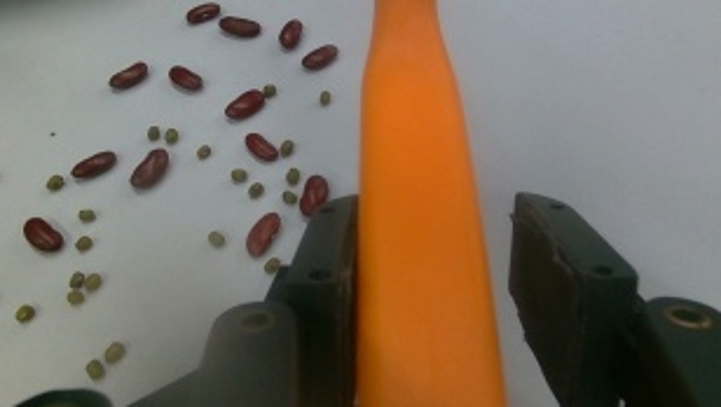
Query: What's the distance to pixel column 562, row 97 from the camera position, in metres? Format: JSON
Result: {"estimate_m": 0.197}
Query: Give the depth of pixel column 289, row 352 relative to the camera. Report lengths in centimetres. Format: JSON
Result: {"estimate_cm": 6.4}
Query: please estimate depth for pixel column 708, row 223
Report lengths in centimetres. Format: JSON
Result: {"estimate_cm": 16.4}
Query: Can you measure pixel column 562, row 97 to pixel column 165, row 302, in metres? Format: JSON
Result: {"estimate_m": 0.162}
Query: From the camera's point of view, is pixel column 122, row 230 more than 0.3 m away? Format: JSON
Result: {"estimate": false}
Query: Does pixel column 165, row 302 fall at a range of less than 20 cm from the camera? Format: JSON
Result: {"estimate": true}
